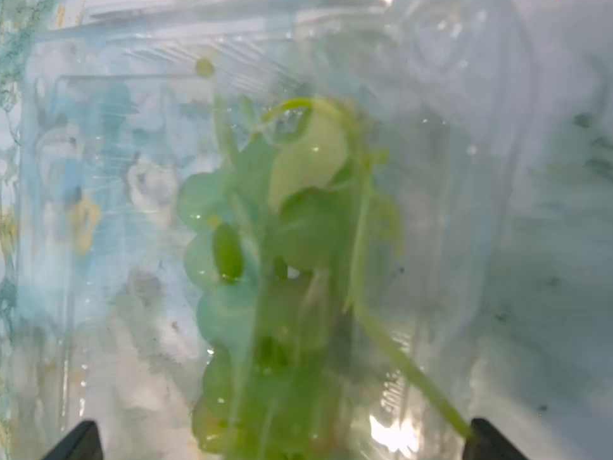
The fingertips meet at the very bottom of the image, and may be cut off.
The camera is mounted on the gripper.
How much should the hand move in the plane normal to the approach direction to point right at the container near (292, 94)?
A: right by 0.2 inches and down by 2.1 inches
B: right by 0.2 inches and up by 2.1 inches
B
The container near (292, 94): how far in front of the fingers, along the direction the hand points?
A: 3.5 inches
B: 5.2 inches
A
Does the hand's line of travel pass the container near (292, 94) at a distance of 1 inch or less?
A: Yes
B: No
B
